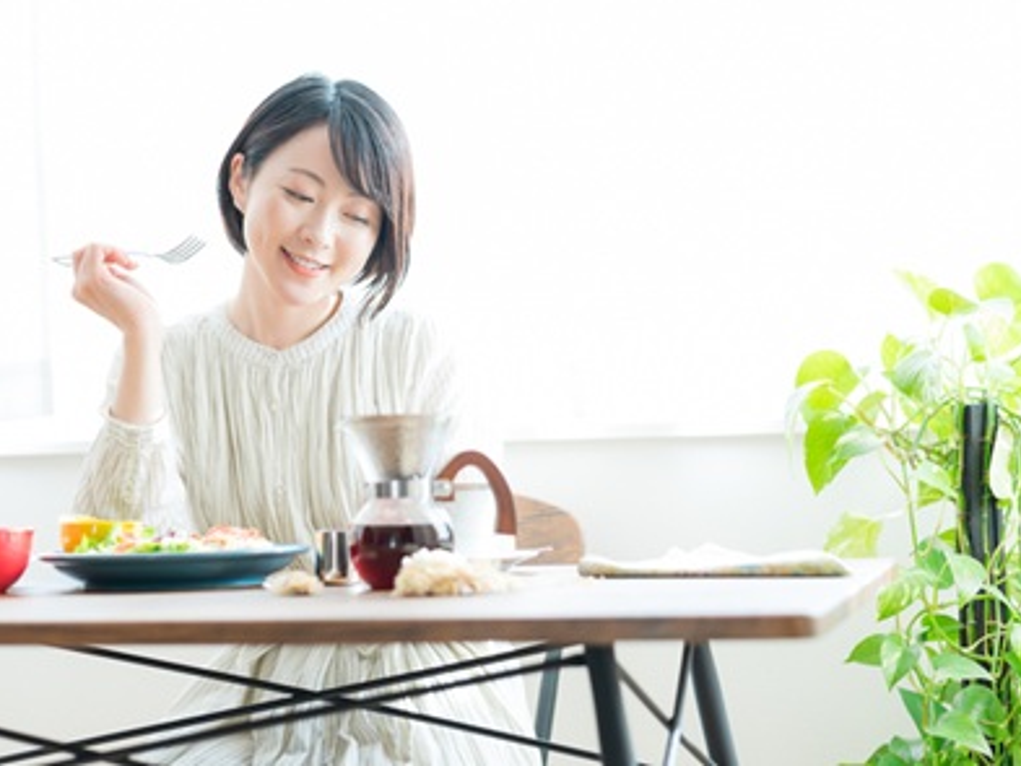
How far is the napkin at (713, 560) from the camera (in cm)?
160.0
